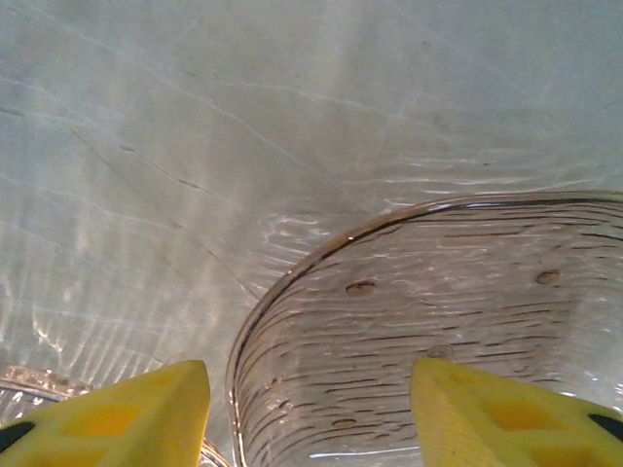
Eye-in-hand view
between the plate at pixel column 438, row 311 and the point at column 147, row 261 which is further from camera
The plate at pixel column 438, row 311.
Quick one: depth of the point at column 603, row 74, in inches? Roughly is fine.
4 inches.
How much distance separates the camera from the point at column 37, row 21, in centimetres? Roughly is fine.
7 centimetres.
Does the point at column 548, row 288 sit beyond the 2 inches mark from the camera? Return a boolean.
True
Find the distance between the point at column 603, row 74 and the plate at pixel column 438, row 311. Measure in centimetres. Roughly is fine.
8 centimetres.
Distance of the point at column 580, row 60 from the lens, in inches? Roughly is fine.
4 inches.
